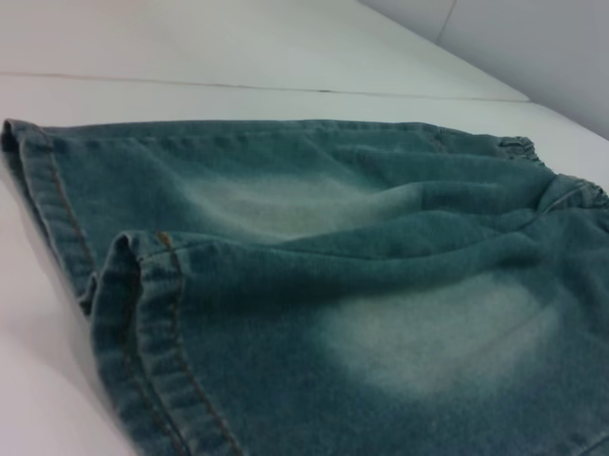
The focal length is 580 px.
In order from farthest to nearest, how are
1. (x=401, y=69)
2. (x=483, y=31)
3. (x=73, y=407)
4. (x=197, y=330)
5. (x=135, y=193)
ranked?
(x=483, y=31), (x=401, y=69), (x=135, y=193), (x=197, y=330), (x=73, y=407)

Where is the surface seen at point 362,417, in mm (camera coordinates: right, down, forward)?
(27, 80, 248)

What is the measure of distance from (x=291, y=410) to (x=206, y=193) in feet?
0.575

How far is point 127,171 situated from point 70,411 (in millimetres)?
179

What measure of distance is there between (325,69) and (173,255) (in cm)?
52.5

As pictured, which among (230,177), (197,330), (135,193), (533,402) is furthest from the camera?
(230,177)

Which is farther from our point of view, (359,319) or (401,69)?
(401,69)

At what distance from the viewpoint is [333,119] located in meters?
0.574

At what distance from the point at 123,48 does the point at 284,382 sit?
1.347 ft

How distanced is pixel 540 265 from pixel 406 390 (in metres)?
0.203

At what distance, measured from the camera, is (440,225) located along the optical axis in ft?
1.245

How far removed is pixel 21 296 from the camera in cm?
25.7

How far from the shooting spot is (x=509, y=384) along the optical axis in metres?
0.299

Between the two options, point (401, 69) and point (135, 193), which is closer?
point (135, 193)

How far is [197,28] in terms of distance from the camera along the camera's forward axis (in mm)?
687

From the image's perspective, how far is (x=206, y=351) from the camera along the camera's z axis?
24.5cm

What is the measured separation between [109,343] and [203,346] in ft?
0.123

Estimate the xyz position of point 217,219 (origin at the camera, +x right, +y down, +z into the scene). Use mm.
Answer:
(-48, -7, 345)

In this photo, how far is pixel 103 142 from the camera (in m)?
0.378

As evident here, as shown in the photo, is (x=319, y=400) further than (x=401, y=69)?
No

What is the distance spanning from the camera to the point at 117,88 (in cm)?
46.8

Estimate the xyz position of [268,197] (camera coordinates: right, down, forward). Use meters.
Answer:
(-0.020, -0.023, 0.392)

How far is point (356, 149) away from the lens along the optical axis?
49.5cm
